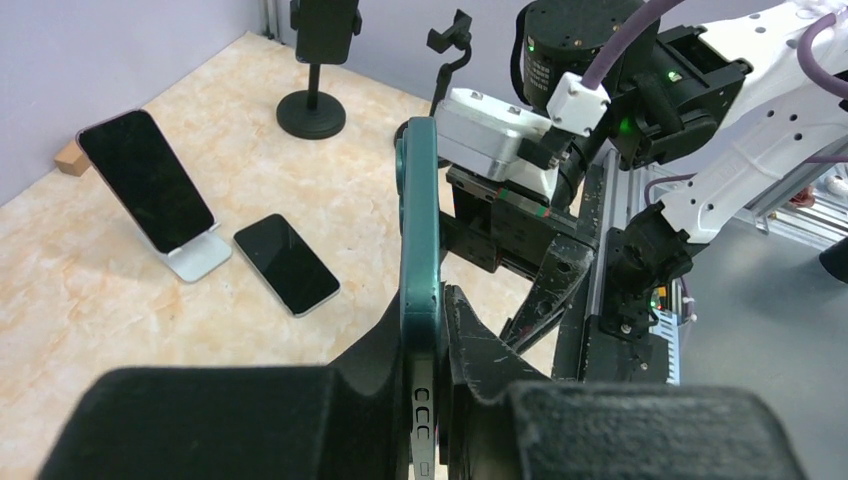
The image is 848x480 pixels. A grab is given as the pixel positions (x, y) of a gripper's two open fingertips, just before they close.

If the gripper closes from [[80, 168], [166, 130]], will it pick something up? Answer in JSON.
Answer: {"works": true}

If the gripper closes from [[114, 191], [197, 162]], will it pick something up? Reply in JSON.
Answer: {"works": false, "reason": "finger_hits_object"}

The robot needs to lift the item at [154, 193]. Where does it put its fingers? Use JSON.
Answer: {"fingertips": [[79, 162], [169, 135]]}

